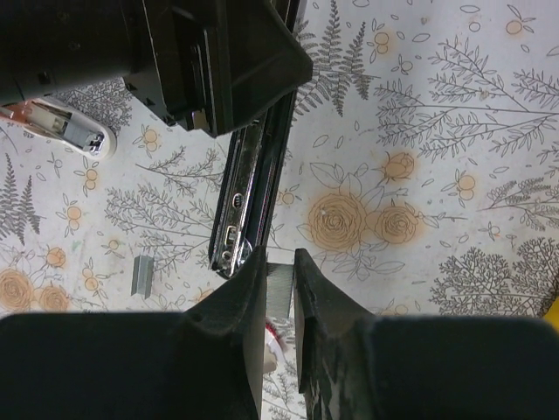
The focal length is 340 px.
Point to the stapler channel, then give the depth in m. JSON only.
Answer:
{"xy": [249, 189], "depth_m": 0.222}

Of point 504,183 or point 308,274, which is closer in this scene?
point 308,274

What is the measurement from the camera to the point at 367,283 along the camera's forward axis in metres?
0.244

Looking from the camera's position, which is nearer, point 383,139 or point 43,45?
point 43,45

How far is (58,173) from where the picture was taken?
10.93 inches

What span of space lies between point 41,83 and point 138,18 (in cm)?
4.3

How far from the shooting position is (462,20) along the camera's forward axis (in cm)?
21.2

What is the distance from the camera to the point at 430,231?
0.232m

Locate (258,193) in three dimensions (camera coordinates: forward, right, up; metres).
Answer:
(0.226, -0.016, 0.013)

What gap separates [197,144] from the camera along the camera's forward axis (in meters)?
0.253

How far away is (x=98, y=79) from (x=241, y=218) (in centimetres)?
11.4

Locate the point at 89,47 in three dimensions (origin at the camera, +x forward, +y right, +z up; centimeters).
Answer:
(12.4, -7.1, 6.1)

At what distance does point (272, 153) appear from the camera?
227 mm

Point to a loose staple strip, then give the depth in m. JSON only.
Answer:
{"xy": [141, 276], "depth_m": 0.276}

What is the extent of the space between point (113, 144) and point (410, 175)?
22.0 cm

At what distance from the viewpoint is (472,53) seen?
0.699 feet

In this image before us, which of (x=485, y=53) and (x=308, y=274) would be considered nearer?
(x=308, y=274)

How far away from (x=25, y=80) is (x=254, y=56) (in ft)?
0.314

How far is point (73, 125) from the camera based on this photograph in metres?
0.251
